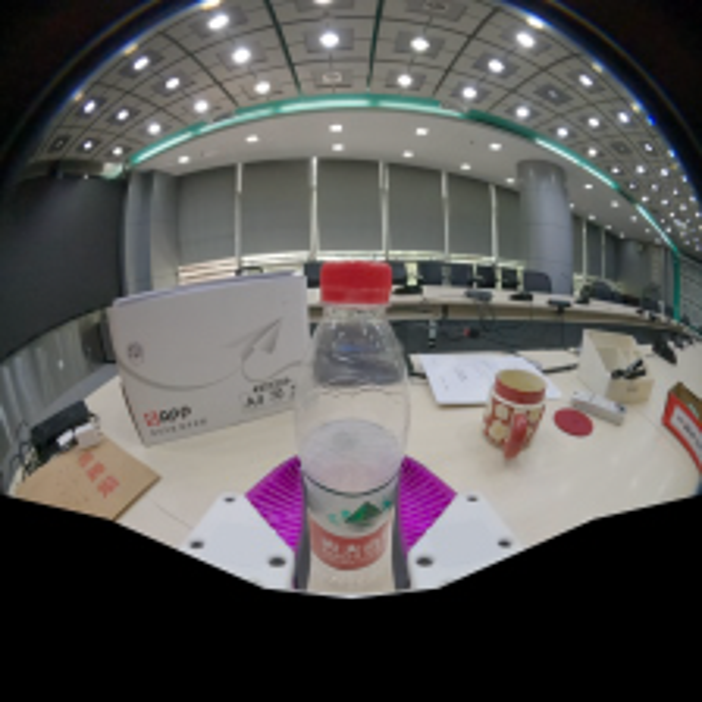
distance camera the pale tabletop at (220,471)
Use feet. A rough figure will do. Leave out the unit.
1
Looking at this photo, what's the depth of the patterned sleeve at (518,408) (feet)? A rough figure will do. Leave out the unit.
1
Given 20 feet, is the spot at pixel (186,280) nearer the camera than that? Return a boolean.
true
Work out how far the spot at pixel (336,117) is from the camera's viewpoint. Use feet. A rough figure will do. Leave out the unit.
9
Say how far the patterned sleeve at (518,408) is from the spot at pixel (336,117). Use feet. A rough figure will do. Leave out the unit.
13
